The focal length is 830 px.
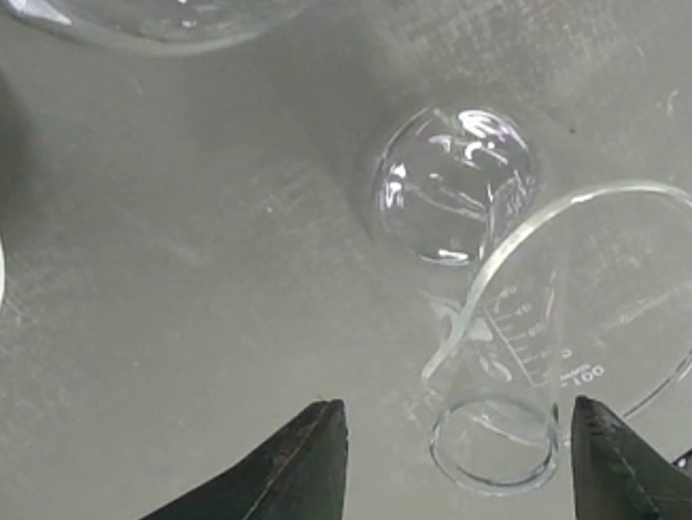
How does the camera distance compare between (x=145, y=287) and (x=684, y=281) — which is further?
(x=684, y=281)

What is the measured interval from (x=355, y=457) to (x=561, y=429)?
2.72 inches

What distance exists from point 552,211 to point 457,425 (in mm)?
72

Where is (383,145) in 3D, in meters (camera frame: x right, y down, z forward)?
(0.009, -0.027, 0.201)

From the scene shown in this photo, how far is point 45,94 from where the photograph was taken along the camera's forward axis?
6.99 inches

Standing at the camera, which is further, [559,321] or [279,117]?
[559,321]

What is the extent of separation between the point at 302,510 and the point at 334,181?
0.11 m

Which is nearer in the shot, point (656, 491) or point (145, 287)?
point (656, 491)

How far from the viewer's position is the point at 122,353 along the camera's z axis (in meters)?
0.21

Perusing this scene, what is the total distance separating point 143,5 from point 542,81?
9.4 centimetres

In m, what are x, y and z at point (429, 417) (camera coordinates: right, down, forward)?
(0.025, 0.046, 0.242)

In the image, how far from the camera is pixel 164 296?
20.4 cm

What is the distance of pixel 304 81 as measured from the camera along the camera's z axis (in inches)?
7.48

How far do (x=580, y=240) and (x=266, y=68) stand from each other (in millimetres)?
100

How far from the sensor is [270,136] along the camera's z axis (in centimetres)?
19.3

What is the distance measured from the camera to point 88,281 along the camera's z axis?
197mm

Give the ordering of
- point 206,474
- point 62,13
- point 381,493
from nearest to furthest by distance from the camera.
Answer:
point 62,13 < point 206,474 < point 381,493

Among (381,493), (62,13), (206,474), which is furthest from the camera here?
(381,493)

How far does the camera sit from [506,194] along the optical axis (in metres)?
0.22

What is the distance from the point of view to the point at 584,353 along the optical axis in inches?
9.76

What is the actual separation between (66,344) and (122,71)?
0.216 feet

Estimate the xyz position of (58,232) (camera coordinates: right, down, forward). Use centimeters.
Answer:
(-6.2, -0.6, 19.0)

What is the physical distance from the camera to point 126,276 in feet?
0.65
